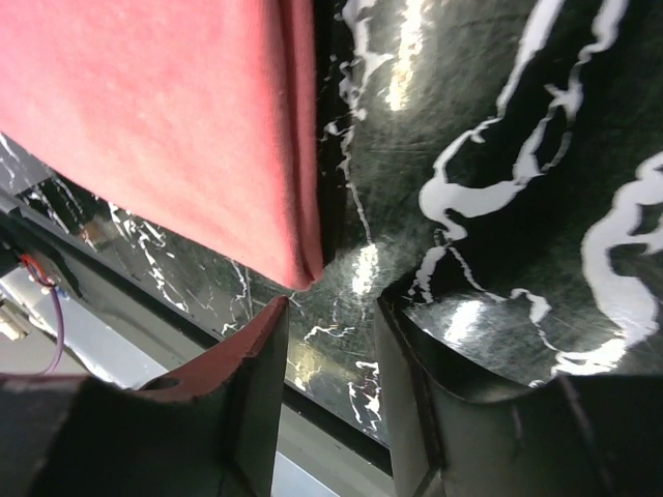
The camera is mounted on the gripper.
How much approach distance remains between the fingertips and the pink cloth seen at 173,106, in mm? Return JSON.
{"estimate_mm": 38}
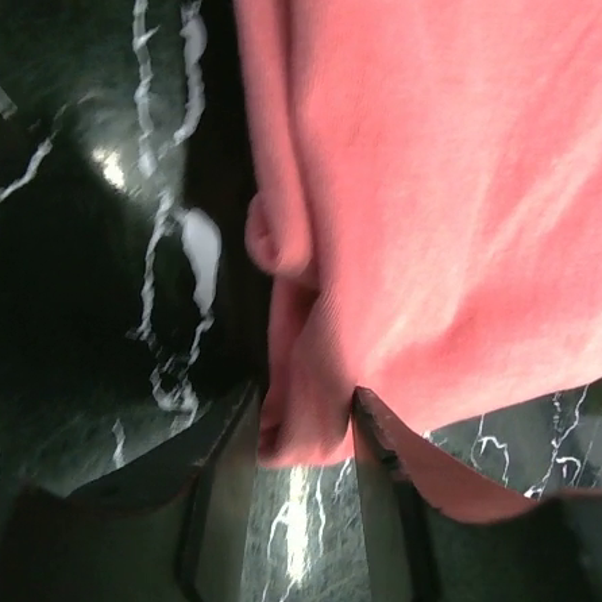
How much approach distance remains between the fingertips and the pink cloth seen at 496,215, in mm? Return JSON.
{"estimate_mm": 37}
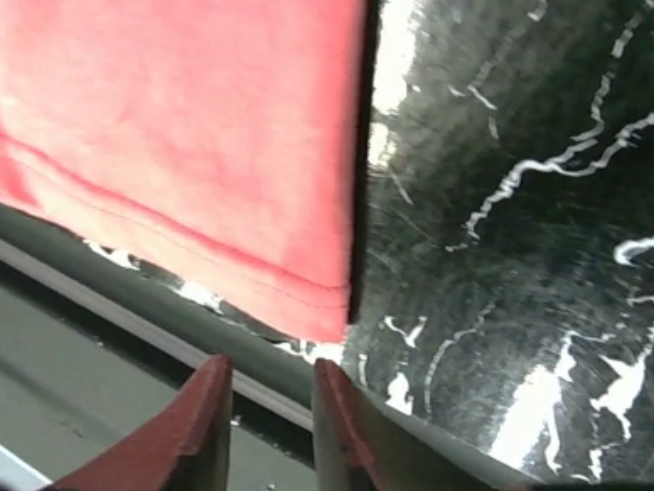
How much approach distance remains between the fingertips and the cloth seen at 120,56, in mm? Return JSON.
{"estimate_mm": 78}
